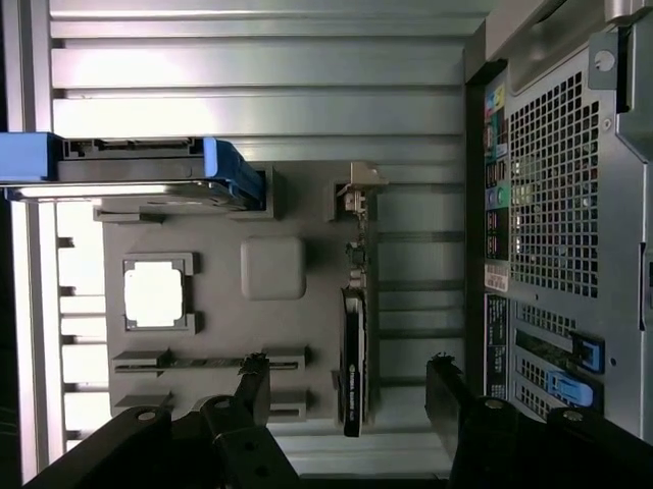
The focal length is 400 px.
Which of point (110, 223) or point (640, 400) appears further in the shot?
point (110, 223)

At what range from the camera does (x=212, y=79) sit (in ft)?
1.06

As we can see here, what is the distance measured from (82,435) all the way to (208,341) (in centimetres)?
13.8

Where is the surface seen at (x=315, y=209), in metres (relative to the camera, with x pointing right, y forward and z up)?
(-0.008, 0.321, 0.032)

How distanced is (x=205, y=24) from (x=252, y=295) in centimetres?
25.3

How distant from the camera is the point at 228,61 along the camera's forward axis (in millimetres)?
321

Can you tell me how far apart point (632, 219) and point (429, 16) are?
237 mm

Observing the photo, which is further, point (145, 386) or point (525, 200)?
point (145, 386)

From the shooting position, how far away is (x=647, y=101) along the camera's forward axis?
0.17m

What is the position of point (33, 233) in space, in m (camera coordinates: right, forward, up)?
(-0.238, 0.324, 0.013)

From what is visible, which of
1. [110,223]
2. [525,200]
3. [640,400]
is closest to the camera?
[640,400]

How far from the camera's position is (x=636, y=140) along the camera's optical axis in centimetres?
16.9

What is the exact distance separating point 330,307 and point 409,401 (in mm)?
104

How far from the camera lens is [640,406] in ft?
0.53

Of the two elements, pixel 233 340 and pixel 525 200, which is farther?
pixel 233 340

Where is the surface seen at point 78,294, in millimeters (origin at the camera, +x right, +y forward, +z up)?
(-204, 328, -38)

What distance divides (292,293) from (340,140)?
18.1cm

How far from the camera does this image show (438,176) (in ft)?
1.07

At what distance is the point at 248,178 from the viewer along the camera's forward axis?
0.23 metres

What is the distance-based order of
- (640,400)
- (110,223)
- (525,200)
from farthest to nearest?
1. (110,223)
2. (525,200)
3. (640,400)

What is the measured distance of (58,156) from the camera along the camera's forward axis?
17.0 cm

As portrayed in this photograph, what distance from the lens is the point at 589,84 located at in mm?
173

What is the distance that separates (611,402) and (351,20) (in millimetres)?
309
